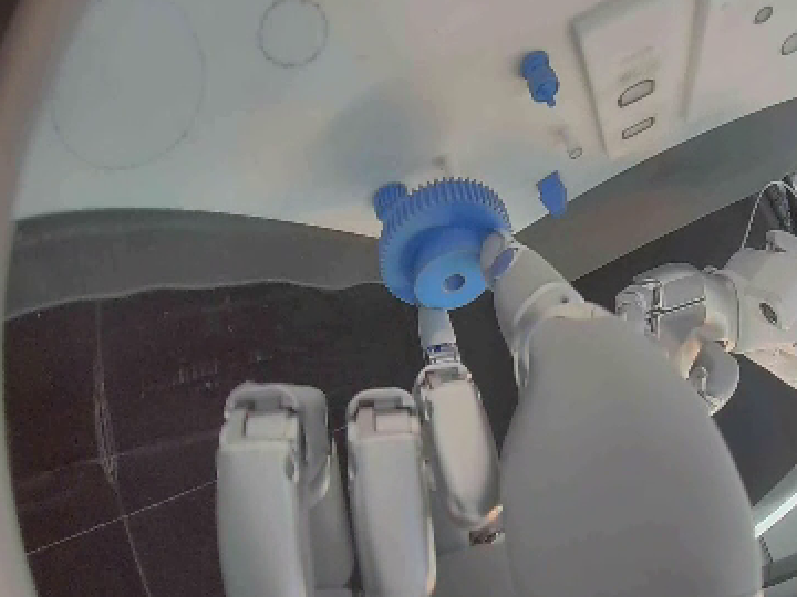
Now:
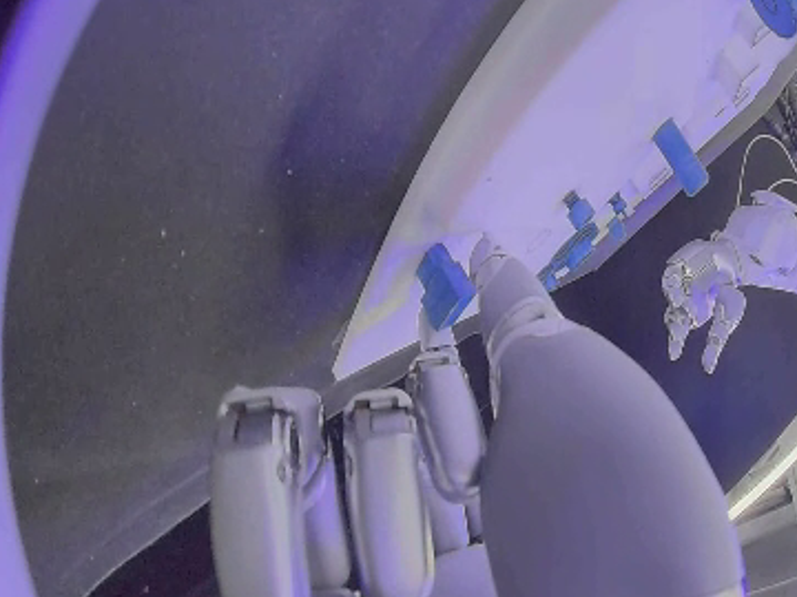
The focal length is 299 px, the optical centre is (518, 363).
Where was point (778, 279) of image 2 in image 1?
[780, 361]
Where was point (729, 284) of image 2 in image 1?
[719, 342]
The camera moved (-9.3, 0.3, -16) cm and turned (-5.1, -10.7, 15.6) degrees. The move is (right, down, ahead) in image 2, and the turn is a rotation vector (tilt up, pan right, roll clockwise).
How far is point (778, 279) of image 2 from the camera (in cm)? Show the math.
In image 1: (780, 361)
Lens distortion: too large to triangulate
Estimated depth: about 31.3 cm
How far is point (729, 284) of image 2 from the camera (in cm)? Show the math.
In image 1: (719, 342)
Lens distortion: too large to triangulate
Estimated depth: about 32.7 cm
